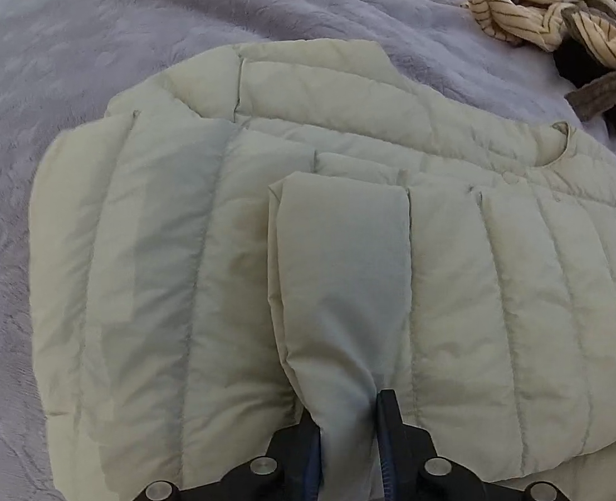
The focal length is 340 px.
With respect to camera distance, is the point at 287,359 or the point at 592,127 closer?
the point at 287,359

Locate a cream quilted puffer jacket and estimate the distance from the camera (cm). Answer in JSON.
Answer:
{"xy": [515, 294], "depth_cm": 12.8}

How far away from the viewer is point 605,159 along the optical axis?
8.14 inches

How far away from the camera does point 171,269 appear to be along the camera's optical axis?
0.360 ft

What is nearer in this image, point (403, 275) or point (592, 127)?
point (403, 275)

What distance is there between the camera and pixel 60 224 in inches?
4.25

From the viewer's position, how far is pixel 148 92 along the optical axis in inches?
5.77

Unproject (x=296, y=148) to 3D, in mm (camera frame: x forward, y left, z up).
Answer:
(144, 6, 44)

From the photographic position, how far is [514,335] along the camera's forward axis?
119mm

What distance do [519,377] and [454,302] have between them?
0.04 metres

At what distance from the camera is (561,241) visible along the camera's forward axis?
0.475 feet

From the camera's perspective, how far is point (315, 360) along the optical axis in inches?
3.88

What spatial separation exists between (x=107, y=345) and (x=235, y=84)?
0.13m

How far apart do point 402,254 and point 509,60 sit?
37.1 cm

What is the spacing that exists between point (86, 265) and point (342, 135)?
0.12m

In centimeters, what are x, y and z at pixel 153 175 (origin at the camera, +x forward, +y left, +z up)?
(11.8, 5.8, 3.0)

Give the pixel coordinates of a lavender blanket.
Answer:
(3, 222)

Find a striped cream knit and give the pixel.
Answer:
(587, 21)

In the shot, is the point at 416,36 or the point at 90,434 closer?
the point at 90,434

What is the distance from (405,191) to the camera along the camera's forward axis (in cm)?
14.4
